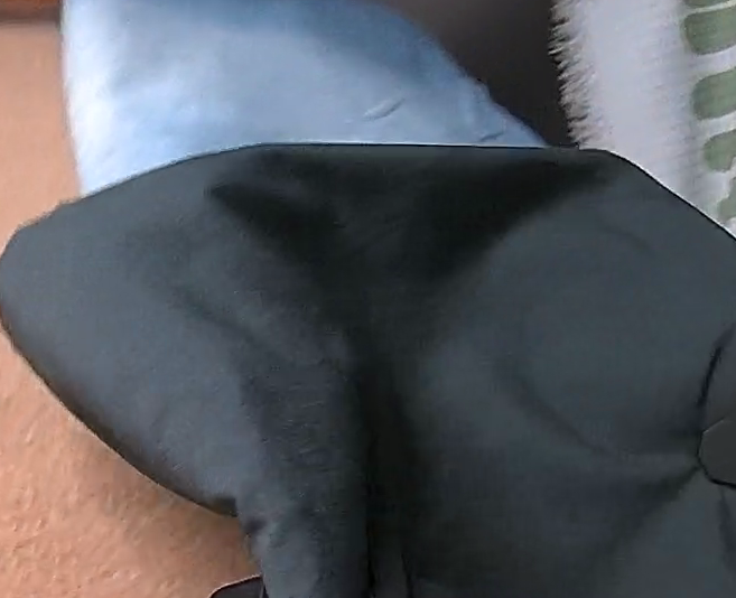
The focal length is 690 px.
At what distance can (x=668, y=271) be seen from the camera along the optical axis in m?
0.23

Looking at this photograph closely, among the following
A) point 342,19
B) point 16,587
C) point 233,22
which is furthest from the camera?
point 342,19

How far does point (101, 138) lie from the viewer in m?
0.23

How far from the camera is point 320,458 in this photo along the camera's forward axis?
0.360 feet

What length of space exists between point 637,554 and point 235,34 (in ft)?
0.91

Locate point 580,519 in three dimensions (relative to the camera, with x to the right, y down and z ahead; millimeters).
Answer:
(59, 60, 176)

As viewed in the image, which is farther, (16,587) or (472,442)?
(472,442)

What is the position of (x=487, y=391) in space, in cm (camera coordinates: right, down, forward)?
(3.3, 2.5, 18.8)

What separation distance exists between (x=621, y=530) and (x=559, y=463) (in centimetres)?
2.8

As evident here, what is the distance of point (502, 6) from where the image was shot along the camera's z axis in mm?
566

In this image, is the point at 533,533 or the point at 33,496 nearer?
the point at 33,496

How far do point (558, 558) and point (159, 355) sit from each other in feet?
0.38

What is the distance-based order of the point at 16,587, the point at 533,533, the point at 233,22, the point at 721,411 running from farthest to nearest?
the point at 233,22
the point at 721,411
the point at 533,533
the point at 16,587

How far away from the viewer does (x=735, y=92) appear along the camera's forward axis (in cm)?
43.8

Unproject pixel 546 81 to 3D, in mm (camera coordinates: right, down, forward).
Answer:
(164, -201, 595)

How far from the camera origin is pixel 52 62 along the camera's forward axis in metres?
0.26

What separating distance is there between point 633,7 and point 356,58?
25.8 centimetres

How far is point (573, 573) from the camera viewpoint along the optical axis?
0.16 metres

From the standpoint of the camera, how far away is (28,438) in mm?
151

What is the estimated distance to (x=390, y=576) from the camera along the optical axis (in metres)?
0.10

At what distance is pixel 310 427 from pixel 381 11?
383 millimetres
